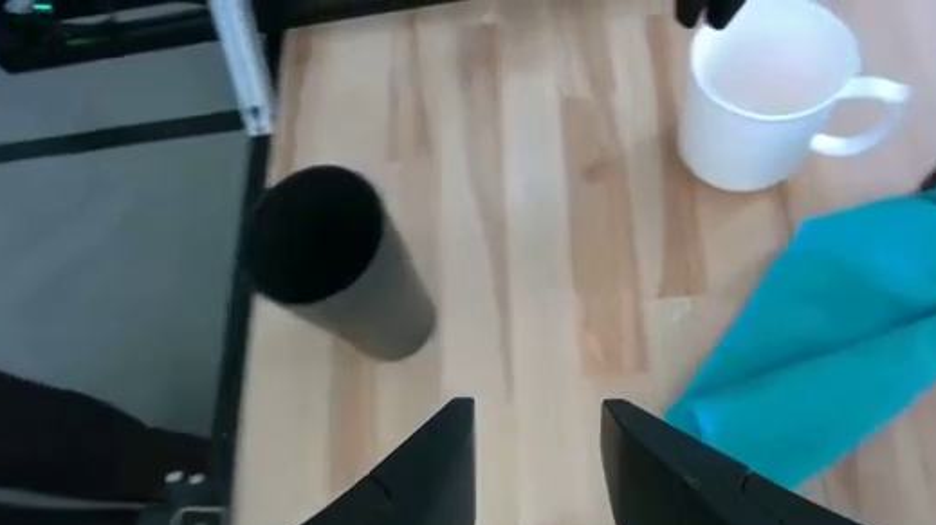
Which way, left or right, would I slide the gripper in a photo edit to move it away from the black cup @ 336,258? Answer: right
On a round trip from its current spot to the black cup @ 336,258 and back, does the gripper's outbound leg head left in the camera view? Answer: yes
